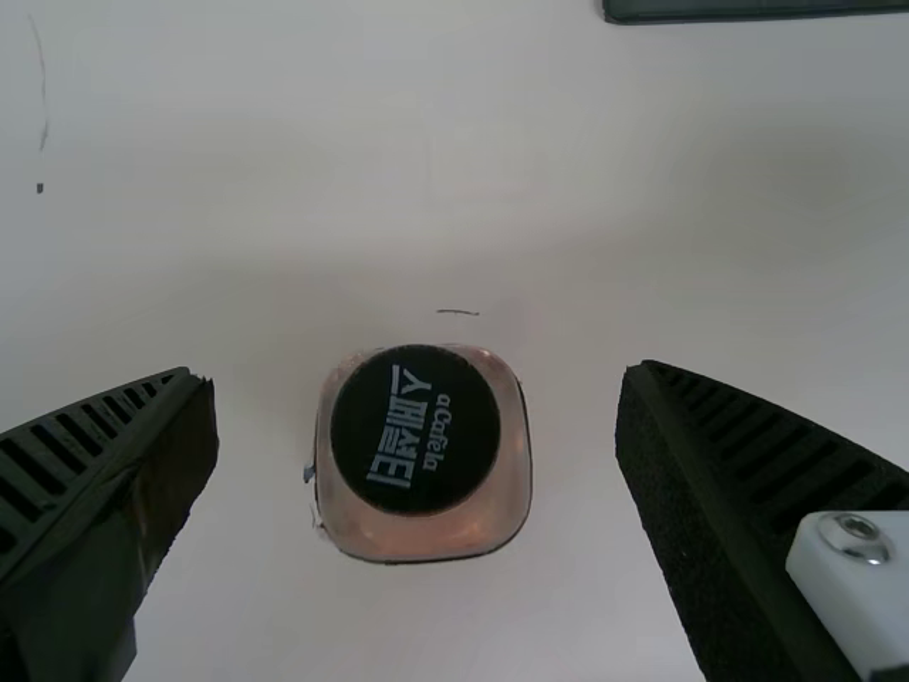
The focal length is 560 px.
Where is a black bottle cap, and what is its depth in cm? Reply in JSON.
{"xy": [415, 418], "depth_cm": 12.4}
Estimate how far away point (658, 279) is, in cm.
31.3
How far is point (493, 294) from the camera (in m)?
0.31
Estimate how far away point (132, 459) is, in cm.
8.6
